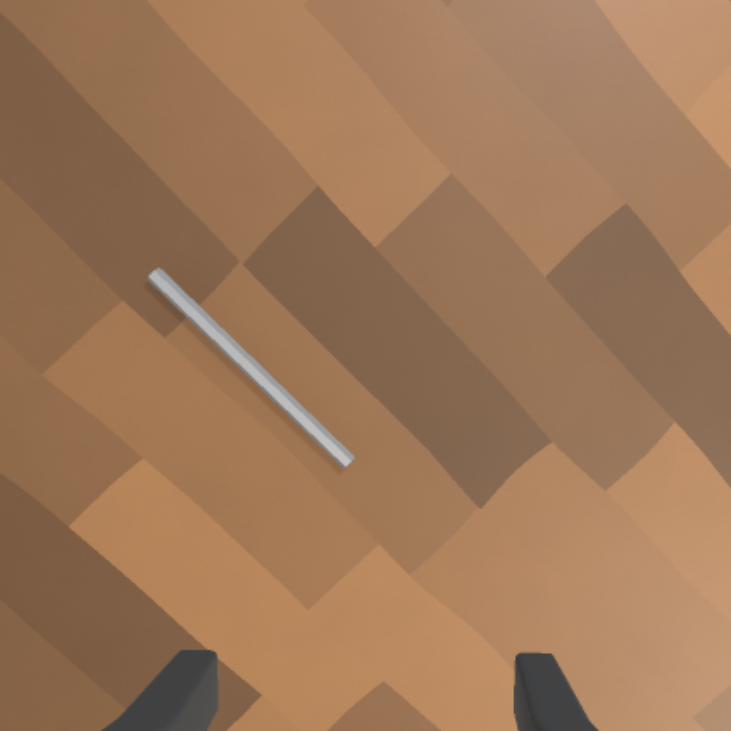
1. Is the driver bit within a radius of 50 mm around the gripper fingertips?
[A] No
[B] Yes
A
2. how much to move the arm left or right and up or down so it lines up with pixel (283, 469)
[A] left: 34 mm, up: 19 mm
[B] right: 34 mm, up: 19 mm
A
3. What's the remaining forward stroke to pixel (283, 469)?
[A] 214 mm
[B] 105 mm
B
